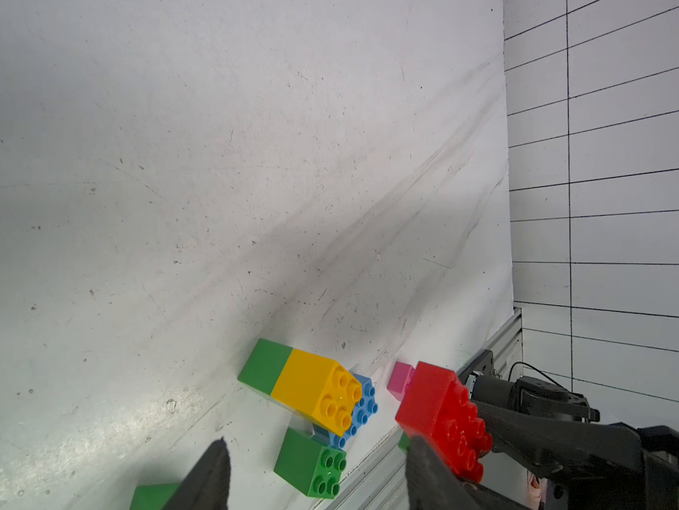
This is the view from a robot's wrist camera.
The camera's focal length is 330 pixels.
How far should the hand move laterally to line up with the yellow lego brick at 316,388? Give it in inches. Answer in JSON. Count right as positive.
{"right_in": 0.3}

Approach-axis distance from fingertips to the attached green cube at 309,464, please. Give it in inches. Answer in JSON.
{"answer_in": 3.5}

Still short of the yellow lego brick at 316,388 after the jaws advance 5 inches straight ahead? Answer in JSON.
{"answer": false}

